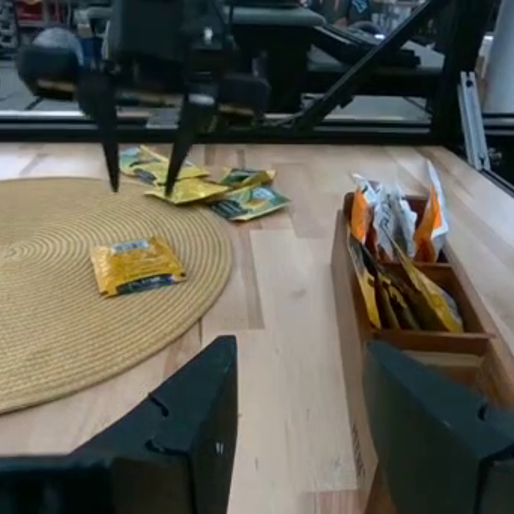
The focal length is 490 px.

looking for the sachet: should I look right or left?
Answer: left
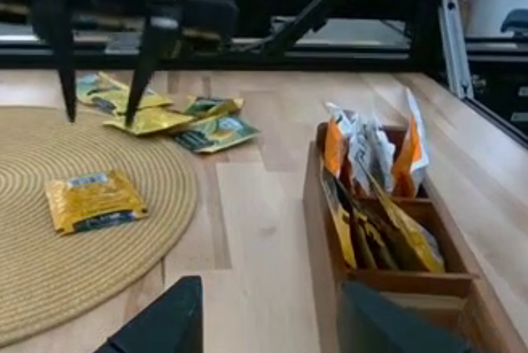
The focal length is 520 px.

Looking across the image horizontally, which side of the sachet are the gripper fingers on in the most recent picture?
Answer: right
